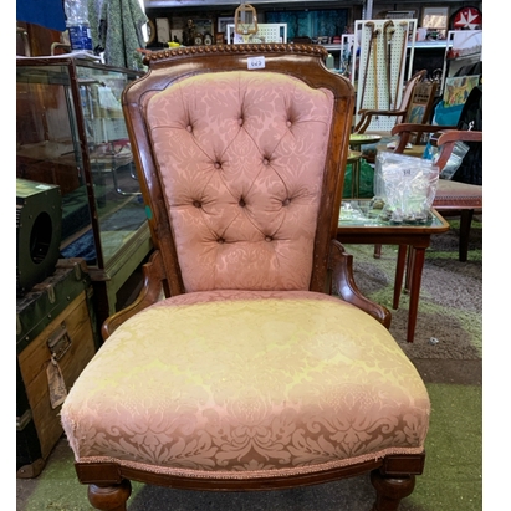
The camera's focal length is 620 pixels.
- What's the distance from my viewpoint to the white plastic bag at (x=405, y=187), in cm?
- Depth: 152.4 cm.
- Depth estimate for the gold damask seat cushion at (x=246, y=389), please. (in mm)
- Close to 891 mm.
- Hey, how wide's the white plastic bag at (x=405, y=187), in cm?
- My estimate is 18.9 cm.
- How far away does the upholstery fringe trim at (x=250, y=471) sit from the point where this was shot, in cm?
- I'd say 91.6 cm.
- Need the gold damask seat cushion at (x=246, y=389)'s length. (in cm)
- It's 52.5 cm long.
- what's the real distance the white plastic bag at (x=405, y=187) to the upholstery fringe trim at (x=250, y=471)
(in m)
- Just about 0.902 m.
